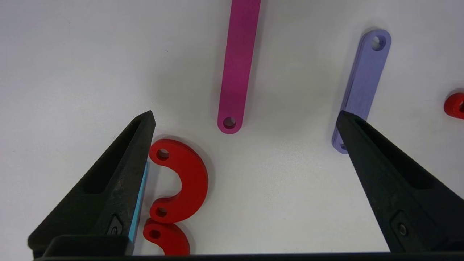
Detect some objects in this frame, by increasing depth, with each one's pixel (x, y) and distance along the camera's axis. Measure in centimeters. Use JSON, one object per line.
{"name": "magenta flat bar", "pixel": [243, 20], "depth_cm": 14.9}
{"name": "purple flat bar", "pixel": [374, 46], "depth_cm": 15.9}
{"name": "red curved piece", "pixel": [454, 107], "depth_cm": 16.7}
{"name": "red curved piece", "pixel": [175, 155], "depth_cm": 17.4}
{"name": "red curved piece", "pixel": [171, 239], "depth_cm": 19.6}

